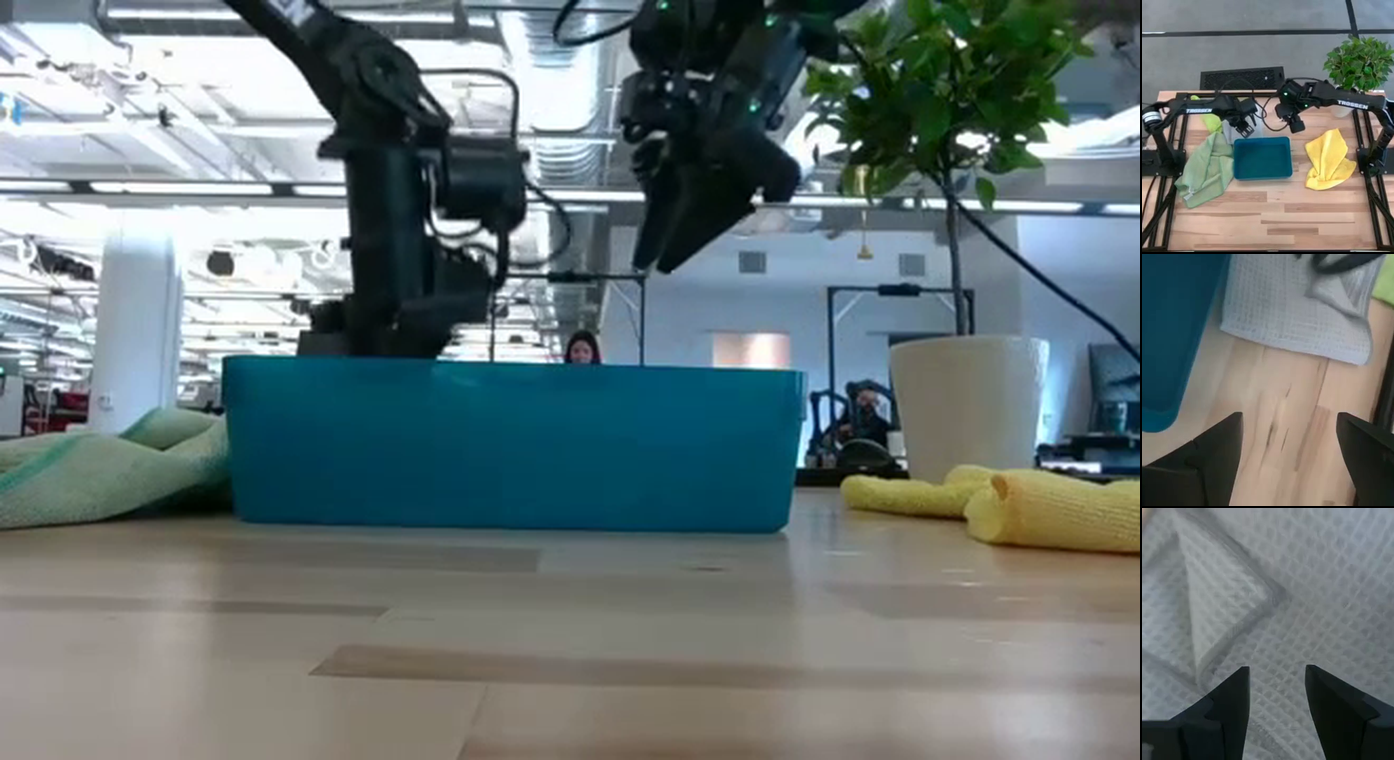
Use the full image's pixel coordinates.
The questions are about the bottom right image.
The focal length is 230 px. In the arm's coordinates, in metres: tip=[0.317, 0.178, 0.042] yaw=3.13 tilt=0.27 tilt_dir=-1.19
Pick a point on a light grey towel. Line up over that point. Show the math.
Light grey towel: at (1323, 599)
Going straight down, the gripper lands at: (1277, 659)
Offset right in the image ≈ 0.028 m
Offset up in the image ≈ 0.038 m
Image right, in the arm's axes = (cos(yaw), sin(yaw)) = (cos(3.13), sin(3.13)) = (-1.000, 0.012)
Image up, in the arm's axes = (-sin(yaw), cos(yaw)) = (-0.012, -1.000)
Move = offset right · image right + offset up · image up = 0.028 · (-1.000, 0.012) + 0.038 · (-0.012, -1.000) = (-0.028, -0.038) m
Target = tip + move = (0.317, 0.178) + (-0.028, -0.038) = (0.289, 0.140) m
Length of the move = √((-0.028)² + (-0.038)²) = 0.047 m
Lined up before the move (within 0.02 m)? 0.047 ≥ 0.02, so no
